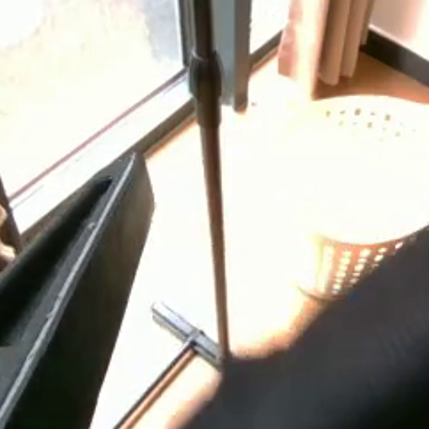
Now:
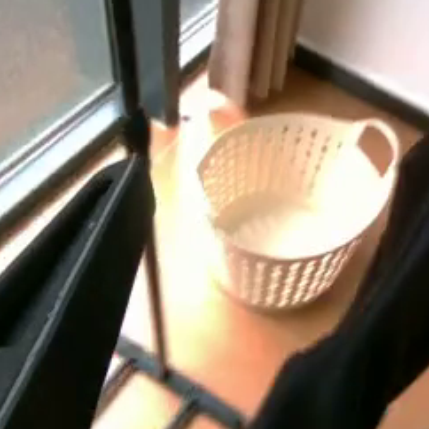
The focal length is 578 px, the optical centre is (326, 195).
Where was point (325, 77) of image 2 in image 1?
[396, 66]
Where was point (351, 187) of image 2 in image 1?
[427, 172]
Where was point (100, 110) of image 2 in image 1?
[170, 93]
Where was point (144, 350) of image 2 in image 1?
[206, 335]
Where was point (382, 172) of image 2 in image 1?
out of view
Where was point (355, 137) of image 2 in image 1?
out of view
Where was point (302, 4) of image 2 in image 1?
out of view
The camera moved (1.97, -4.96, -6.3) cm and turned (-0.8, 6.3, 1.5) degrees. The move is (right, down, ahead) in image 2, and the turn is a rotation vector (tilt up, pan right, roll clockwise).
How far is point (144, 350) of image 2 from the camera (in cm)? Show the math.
In image 1: (206, 335)
Lens distortion: small
Corrected for the turn = (206, 335) rotated by (0.8, -6.3, -1.5) degrees = (142, 334)
Shift in y = 334 - 350 = -16 px
Pixels from centre = 334 - 195 = 139 px
Depth = (focal length * move down - pixels from centre * move ahead) / shift = (578 * (-4.96) - 139 * (-6.3)) / (-16) = (-2866.88 - (-875.7)) / (-16) = -1991.18 / (-16) = 124.4 cm
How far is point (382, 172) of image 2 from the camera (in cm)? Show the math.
In image 1: out of view, so can't triangulate
Depth ≈ 128.2 cm
